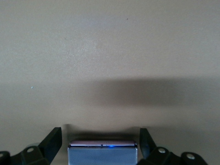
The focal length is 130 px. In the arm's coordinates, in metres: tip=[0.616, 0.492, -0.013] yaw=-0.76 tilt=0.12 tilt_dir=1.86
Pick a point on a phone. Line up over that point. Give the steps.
Phone: pixel (101, 151)
Where the gripper would land: (102, 131)
Offset right in the picture ≈ 0.003 m
Offset up in the picture ≈ -0.009 m
Picture right, in the arm's axes = (cos(yaw), sin(yaw)) = (cos(-0.76), sin(-0.76)) = (0.725, -0.689)
Picture up, in the arm's axes = (-sin(yaw), cos(yaw)) = (0.689, 0.725)
Move = offset right · picture right + offset up · picture up = 0.003 · (0.725, -0.689) + (-0.009) · (0.689, 0.725) = (-0.004, -0.009) m
New position = tip + move = (0.616, 0.492) + (-0.004, -0.009) = (0.612, 0.483) m
Distance to move = √((-0.004)² + (-0.009)²) = 0.010 m
Lined up already (within 0.02 m)? 0.010 < 0.02, so yes
